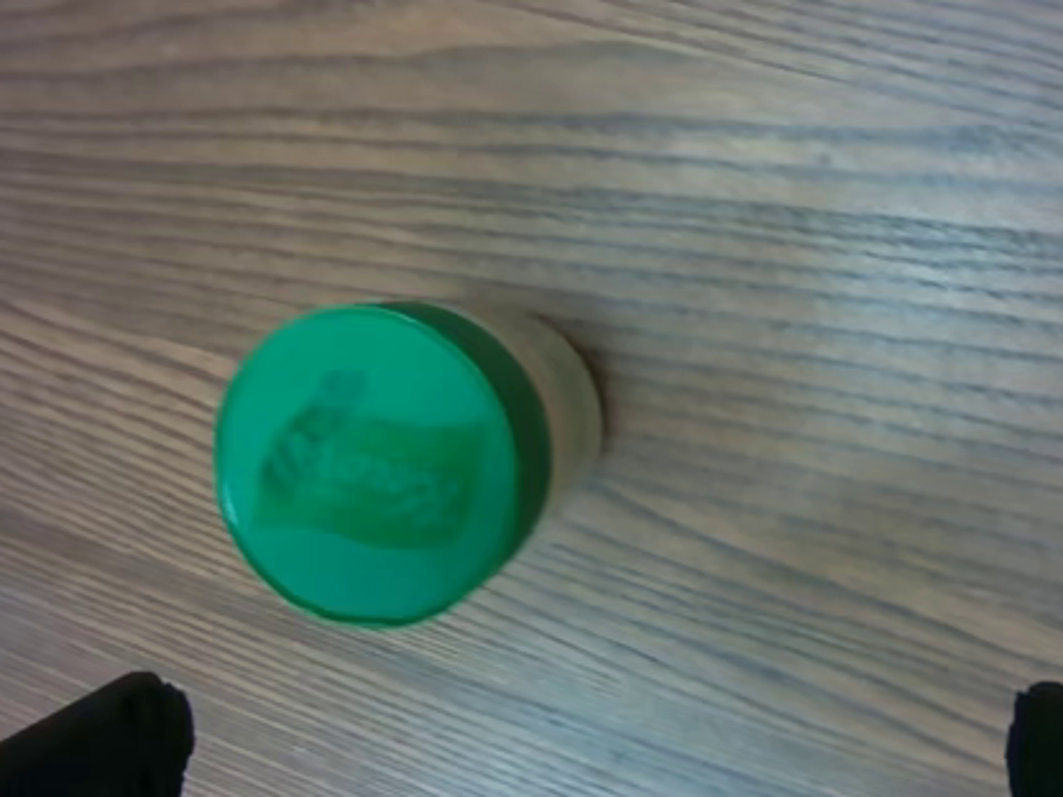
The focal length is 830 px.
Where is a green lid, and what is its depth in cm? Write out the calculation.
Pixel: (384, 448)
Edge pixels: (384, 305), (384, 624)
Span in the image = 624 - 305 = 319 px
True span ≈ 6.3 cm
Depth = focal length * true span / span in the image = 830 * 6.3 / 319 = 16.4 cm
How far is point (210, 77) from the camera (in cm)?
24.9
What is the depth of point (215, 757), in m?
0.28
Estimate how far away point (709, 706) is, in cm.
24.3
